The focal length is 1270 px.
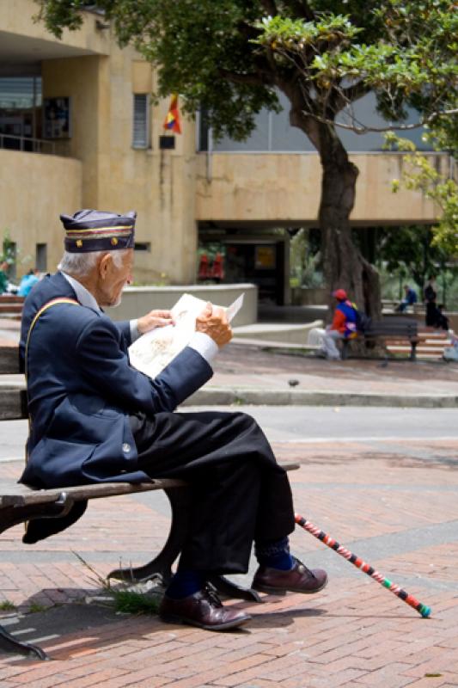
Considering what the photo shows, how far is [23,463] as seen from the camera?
9.21 m

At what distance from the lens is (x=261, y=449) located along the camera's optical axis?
16.8ft

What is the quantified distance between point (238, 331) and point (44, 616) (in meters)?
28.1

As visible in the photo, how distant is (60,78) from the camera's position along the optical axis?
37812mm

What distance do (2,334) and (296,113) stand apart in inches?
269

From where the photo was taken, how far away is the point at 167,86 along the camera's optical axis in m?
23.7

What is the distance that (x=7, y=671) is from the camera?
4.41m

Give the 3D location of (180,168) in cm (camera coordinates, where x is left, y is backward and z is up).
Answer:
(144, -3734, 516)

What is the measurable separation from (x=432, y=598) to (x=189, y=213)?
33.0 metres

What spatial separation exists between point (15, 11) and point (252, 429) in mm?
30402

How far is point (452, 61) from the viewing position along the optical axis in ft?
57.9

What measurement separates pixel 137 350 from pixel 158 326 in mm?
154

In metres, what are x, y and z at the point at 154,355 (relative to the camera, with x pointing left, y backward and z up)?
(0.31, -5.27, -0.05)

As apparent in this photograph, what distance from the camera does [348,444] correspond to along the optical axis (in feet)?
38.3

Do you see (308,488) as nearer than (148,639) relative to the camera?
No

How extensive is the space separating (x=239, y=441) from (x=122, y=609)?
886 mm

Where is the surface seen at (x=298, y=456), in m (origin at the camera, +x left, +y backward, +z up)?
(-0.58, -10.59, -0.93)

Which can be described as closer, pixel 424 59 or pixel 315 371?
pixel 424 59

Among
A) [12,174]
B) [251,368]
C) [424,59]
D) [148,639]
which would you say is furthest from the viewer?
[12,174]

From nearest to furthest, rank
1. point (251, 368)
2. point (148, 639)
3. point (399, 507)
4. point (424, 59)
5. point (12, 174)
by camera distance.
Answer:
point (148, 639)
point (399, 507)
point (424, 59)
point (251, 368)
point (12, 174)

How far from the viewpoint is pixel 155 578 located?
18.5 feet

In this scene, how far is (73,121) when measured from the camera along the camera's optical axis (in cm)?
3781

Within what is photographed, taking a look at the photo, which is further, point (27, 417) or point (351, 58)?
point (351, 58)
